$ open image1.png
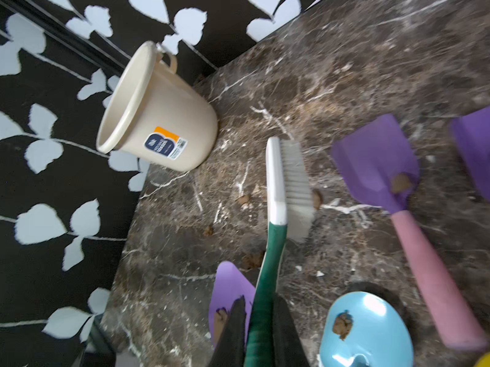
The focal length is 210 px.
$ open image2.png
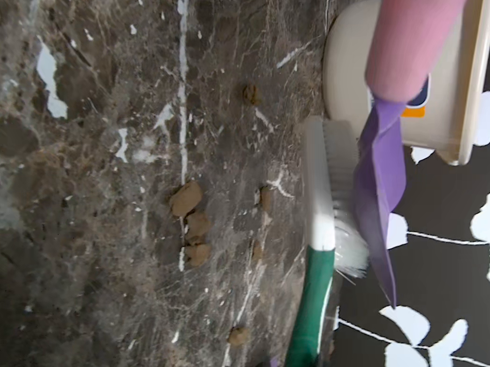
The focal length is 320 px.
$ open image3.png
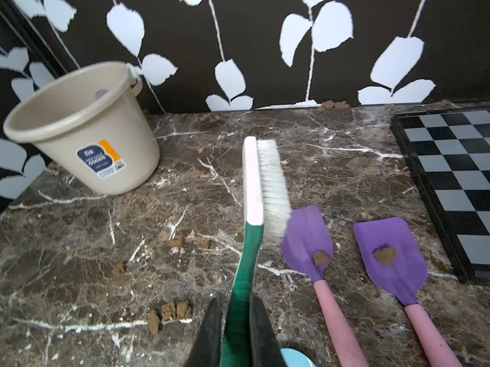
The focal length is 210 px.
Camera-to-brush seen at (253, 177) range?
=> 13.9 cm
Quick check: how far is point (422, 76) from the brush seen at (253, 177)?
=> 52.2 cm
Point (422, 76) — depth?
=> 45.4 cm
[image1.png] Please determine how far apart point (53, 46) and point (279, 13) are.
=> 64.4 cm
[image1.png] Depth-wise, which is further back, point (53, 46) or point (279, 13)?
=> point (53, 46)
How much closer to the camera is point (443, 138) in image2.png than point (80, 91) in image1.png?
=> 32.8 cm
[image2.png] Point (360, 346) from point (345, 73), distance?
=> 51.0 cm
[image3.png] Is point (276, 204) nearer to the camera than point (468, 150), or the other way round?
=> point (276, 204)
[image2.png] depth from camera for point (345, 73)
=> 37.3 cm
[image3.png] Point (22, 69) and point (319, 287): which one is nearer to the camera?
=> point (319, 287)
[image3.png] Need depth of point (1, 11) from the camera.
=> 49.1 cm
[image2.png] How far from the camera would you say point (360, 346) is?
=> 61.0 cm
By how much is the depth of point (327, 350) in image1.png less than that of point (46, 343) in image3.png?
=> 7.2 cm
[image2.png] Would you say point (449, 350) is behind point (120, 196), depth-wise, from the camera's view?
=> yes
